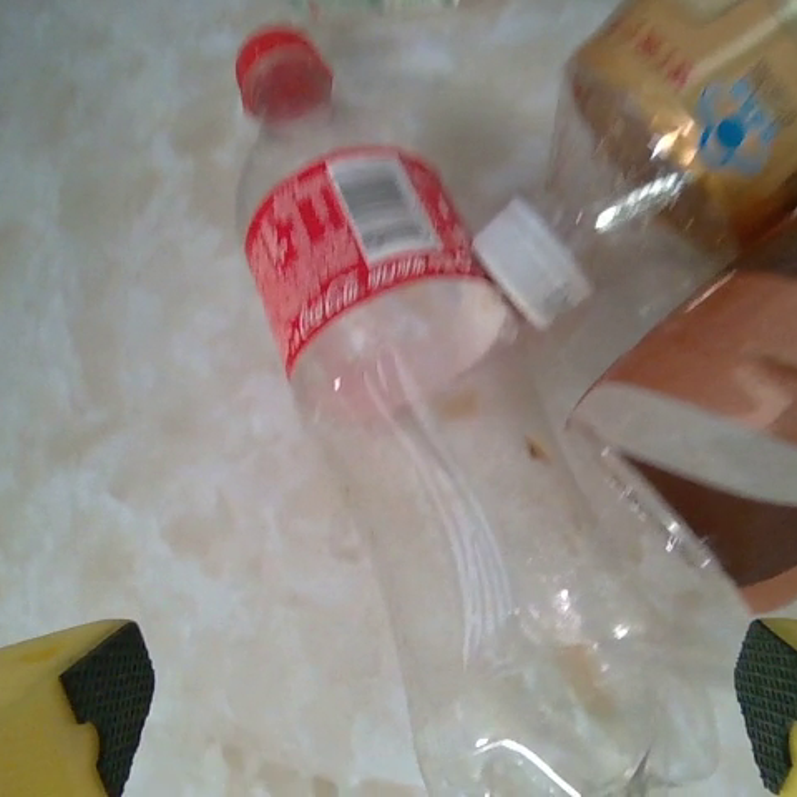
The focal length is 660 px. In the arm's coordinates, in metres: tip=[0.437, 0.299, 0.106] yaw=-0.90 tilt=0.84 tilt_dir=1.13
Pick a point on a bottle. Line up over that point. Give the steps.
Bottle: pixel (369, 352)
Where the gripper would land: (587, 626)
Error right in the image ≈ -0.034 m
Error up in the image ≈ 0.063 m
Image right, in the arm's axes = (cos(yaw), sin(yaw)) = (cos(-0.90), sin(-0.90)) = (0.622, -0.783)
Image up, in the arm's axes = (-sin(yaw), cos(yaw)) = (0.783, 0.622)
Move = error right × image right + error up × image up = -0.034 × (0.622, -0.783) + 0.063 × (0.783, 0.622) = (0.028, 0.066) m
Goal = tip + move = (0.437, 0.299) + (0.028, 0.066) = (0.465, 0.365) m
Distance to move = √(0.028² + 0.066²) = 0.072 m
Already lined up (within 0.02 m)? 0.072 ≥ 0.02, so no
